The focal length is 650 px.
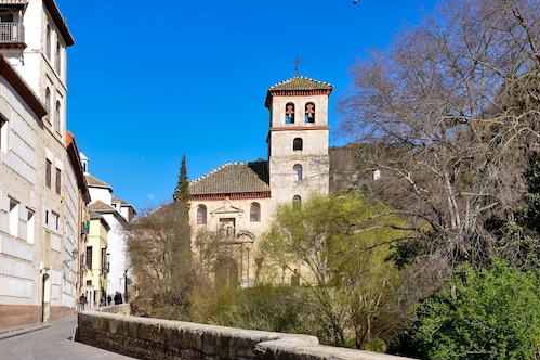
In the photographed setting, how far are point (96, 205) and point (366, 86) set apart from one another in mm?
54300

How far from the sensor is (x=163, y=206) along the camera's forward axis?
49.5 meters

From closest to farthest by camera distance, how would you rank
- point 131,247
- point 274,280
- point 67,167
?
point 274,280 < point 67,167 < point 131,247

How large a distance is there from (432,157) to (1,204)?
1584cm

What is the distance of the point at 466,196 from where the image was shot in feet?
48.0

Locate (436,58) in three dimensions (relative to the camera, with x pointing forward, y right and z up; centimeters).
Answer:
(1577, 400, 293)

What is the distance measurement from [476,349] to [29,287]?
861 inches

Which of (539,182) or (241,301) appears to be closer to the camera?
(539,182)

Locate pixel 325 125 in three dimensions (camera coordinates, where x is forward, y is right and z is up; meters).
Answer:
(55.00, 4.65, 4.61)

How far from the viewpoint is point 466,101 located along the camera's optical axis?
1551cm

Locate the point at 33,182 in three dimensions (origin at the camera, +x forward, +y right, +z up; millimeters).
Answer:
(28343, -10501, -120)

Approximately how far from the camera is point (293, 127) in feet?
182

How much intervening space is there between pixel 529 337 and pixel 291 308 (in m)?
14.6

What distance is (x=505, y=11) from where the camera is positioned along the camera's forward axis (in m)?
14.7

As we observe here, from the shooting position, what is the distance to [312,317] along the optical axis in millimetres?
22782

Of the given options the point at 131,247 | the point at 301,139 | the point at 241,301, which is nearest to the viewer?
the point at 241,301

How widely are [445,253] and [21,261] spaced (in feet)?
59.6

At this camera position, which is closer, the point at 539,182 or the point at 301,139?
the point at 539,182

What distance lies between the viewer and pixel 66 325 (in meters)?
27.3

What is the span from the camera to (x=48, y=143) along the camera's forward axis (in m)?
31.9

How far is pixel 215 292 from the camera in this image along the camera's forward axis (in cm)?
2991

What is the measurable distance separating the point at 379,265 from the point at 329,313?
2438 millimetres
